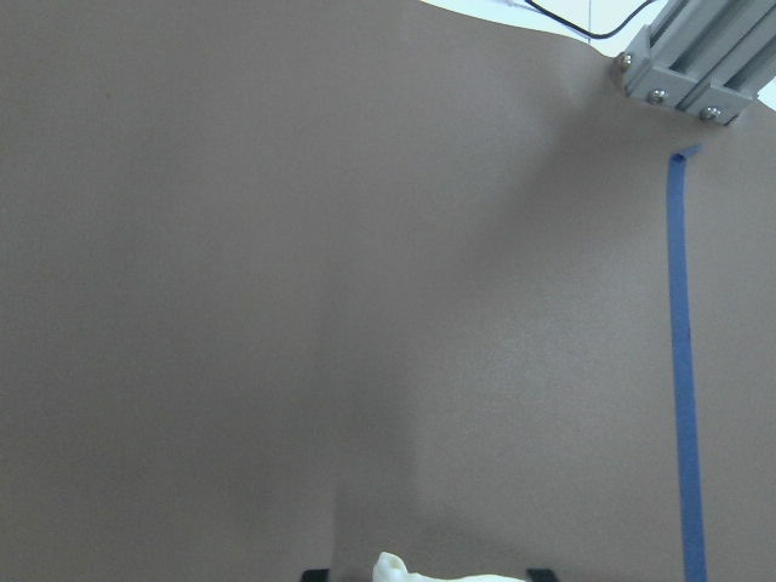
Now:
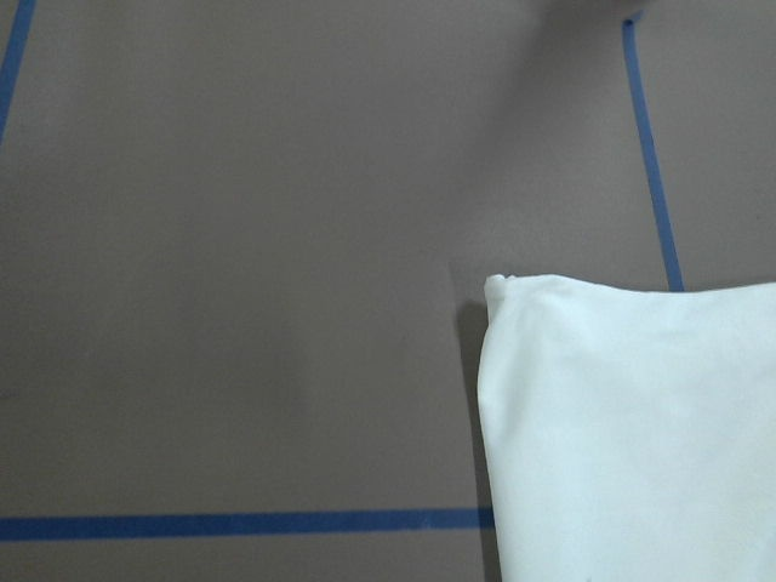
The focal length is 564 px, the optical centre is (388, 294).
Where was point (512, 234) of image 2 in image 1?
[449, 460]
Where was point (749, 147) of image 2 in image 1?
out of view
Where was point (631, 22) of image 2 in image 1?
[682, 158]
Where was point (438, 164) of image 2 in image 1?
[359, 327]
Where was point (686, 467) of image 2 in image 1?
out of view
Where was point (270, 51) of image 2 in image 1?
[155, 120]
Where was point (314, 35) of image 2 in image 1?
[227, 108]
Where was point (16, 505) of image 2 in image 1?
out of view
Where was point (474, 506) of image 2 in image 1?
out of view
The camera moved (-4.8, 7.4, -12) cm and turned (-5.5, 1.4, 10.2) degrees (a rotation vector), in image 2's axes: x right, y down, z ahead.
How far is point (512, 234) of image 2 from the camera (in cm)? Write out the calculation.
In image 1: (449, 460)
Lens distortion: small
Without the rotation = (449, 460) rotated by (5.5, -1.4, -10.2) degrees = (457, 391)
Shift in y = 391 - 234 = 157 px
Pixels from centre = 391 - 294 = 97 px
Depth = (focal length · move down - pixels from centre · move ahead) / shift = (564 · 7.4 - 97 · (-12)) / 157 = (4173.6 - (-1164)) / 157 = 5337.6 / 157 = 34.0 cm
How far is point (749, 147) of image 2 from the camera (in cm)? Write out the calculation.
In image 1: out of view, so can't triangulate
Depth ≈ 39.6 cm
